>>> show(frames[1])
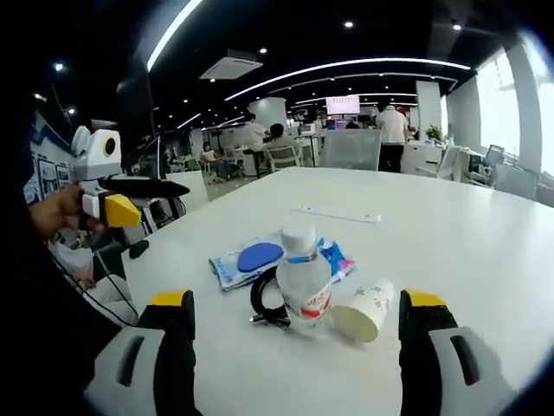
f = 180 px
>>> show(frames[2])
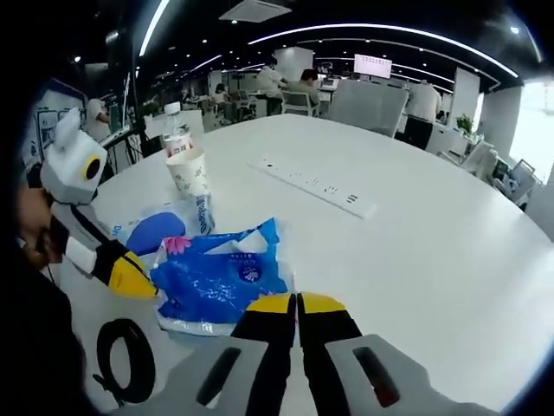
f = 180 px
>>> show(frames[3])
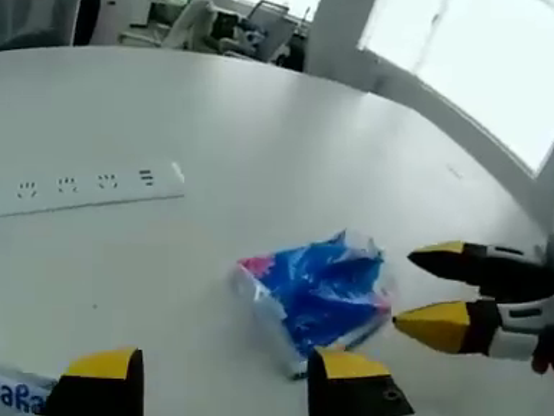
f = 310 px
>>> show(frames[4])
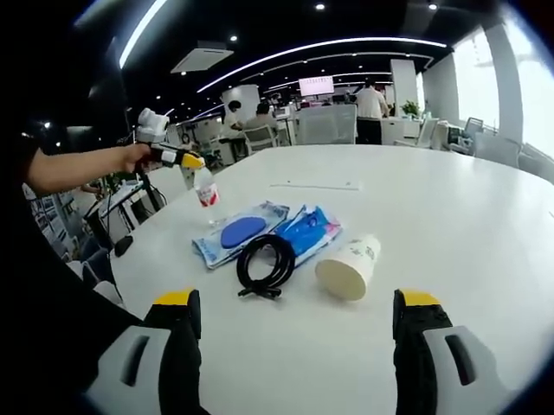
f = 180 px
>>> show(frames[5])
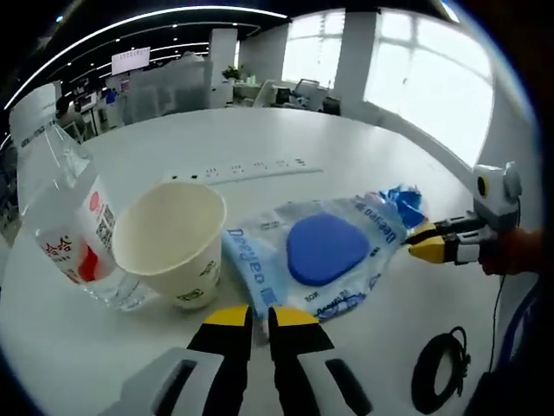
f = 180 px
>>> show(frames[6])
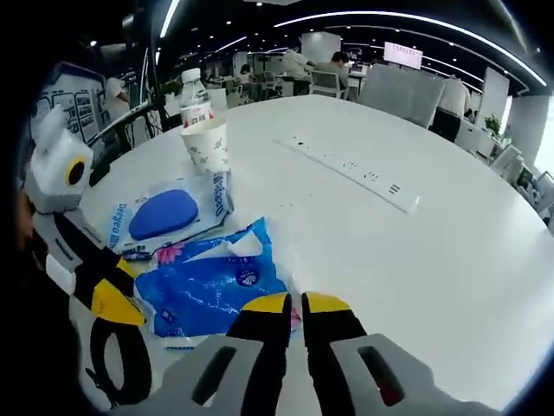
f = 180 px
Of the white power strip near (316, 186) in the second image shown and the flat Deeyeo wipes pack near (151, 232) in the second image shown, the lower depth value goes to the flat Deeyeo wipes pack.
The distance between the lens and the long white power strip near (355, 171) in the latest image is 29.1 cm.
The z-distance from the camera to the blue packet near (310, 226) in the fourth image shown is 36.3 cm.
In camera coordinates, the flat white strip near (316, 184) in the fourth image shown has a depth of 57.9 cm.
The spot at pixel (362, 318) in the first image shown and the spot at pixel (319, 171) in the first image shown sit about 100.9 cm from each other.
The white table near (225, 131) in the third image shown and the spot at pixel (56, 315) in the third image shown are 31.2 cm apart.
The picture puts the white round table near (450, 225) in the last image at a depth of 20.4 cm.
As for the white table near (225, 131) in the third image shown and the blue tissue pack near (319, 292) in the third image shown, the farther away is the white table.
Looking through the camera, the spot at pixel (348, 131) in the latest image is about 43.5 cm away.
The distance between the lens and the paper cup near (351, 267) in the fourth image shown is 19.3 cm.
